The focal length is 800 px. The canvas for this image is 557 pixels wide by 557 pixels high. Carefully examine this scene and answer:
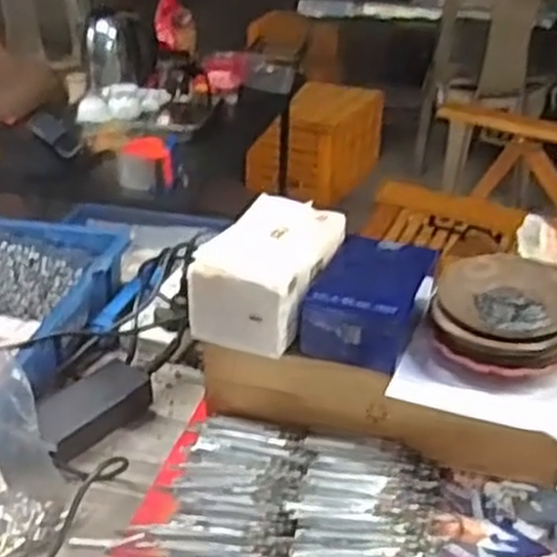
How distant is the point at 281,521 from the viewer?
63.9 centimetres

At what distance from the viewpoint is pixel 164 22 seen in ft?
7.059

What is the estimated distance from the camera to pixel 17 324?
930 mm

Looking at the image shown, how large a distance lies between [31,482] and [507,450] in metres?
0.430

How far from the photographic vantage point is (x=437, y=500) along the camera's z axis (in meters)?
0.700

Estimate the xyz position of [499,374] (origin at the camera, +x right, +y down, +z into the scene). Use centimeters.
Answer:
(18.0, 8.2, 67.7)

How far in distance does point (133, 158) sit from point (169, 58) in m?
0.374

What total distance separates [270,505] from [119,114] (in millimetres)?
1353

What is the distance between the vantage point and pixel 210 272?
71.3cm

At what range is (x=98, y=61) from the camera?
6.525ft

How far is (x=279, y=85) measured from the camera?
216.8 cm

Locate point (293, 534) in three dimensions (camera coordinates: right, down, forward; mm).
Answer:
(12, 208, 631)

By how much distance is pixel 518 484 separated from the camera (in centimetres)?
73.3

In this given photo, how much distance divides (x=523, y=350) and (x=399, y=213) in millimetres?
1220

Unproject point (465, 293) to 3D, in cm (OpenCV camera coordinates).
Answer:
(16.5, 1.7, 74.3)

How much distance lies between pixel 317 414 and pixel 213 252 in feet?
0.591

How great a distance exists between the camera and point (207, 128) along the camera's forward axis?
1835 millimetres
